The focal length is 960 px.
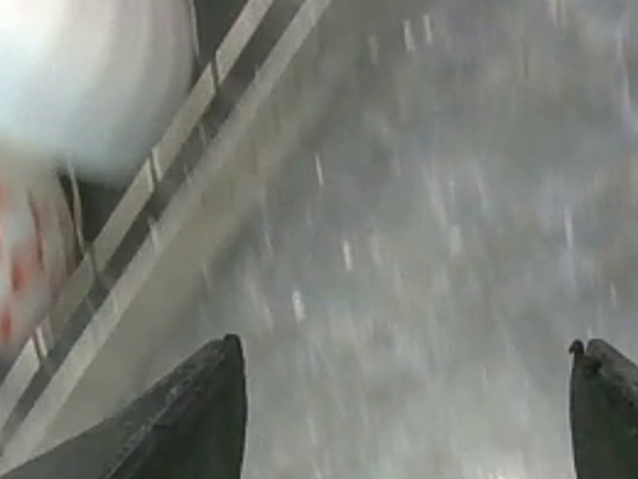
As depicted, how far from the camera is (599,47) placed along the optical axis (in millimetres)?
292

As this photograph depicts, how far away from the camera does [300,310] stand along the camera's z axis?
34.0cm

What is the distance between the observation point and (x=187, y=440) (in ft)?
0.37

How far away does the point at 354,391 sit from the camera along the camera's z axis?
326 millimetres

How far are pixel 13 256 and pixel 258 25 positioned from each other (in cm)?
12.7

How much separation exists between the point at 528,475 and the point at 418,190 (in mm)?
99

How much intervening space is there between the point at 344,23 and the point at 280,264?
88 mm

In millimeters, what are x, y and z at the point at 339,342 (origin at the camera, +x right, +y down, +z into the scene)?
(8, 36, 331)

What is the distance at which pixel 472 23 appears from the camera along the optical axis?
0.32m

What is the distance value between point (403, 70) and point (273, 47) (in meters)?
0.06

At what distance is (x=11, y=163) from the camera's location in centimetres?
29.1

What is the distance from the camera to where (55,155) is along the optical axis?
26.5cm

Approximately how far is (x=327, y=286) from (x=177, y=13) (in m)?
0.11

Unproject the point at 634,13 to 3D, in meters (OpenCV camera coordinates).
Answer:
(0.097, -0.069, 0.287)

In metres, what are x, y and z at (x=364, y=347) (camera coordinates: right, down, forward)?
(0.016, 0.037, 0.326)

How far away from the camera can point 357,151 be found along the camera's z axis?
33.4 centimetres

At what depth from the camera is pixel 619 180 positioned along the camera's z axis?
285 millimetres
